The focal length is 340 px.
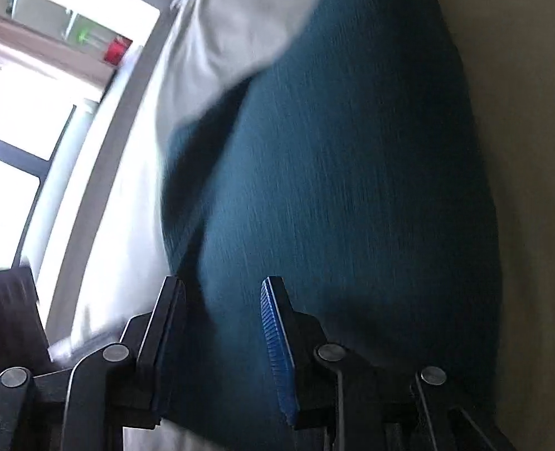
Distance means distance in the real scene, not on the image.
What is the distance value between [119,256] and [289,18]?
364 millimetres

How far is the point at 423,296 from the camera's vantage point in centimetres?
11.9

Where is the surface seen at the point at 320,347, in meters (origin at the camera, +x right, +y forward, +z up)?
(0.012, 0.088, -0.032)

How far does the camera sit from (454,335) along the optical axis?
109 mm

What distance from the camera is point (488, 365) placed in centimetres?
10.0

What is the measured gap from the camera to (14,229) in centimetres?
179.1

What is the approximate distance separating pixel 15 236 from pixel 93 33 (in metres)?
1.41

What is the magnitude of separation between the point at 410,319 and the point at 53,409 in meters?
0.12

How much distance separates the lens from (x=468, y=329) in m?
0.11

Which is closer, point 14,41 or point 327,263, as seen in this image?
point 327,263

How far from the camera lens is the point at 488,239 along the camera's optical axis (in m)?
0.11

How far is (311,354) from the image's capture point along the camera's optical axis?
0.284 ft

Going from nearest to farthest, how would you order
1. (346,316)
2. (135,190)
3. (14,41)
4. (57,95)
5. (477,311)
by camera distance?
1. (477,311)
2. (346,316)
3. (135,190)
4. (14,41)
5. (57,95)

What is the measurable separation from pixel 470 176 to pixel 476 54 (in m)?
0.07

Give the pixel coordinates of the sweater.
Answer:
(343, 186)

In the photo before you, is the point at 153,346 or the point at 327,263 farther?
the point at 327,263

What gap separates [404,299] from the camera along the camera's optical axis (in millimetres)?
124

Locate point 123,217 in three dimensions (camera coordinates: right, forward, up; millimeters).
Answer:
(-227, 480, 11)
